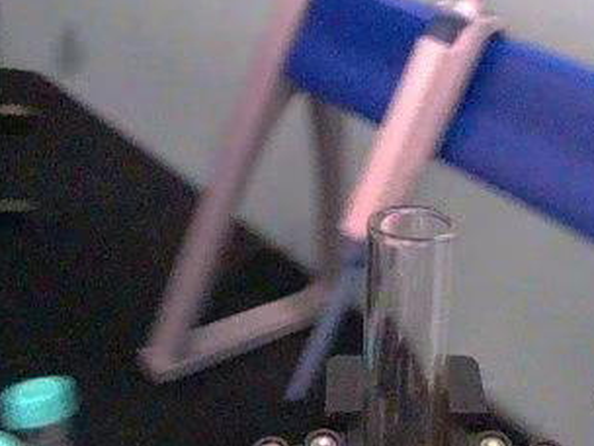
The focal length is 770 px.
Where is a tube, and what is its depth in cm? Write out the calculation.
Pixel: (407, 237)
Opposite edges: (367, 369), (445, 372)
Span in the image = √((445 − 367)² + (372 − 369)²) = 78 px
True span ≈ 1.4 cm
Depth = focal length × true span ÷ span in the image = 770 × 1.4 ÷ 78 = 13.8 cm
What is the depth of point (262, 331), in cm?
54.3
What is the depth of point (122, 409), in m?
0.46
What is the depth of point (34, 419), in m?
0.28
